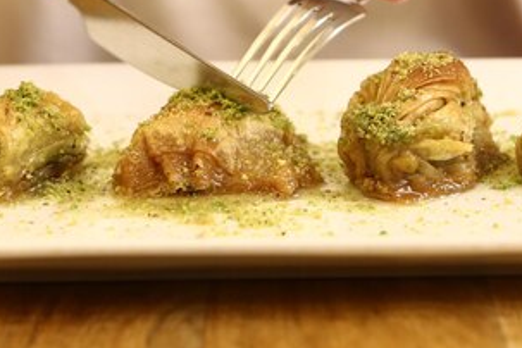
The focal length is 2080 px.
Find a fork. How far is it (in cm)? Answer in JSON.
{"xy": [309, 30], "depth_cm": 59.9}
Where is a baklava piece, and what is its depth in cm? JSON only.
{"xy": [214, 150], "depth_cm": 54.7}
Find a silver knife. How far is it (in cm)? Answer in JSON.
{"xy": [126, 31], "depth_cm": 58.3}
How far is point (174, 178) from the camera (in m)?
0.543
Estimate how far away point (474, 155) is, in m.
0.556
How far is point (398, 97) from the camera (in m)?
0.556
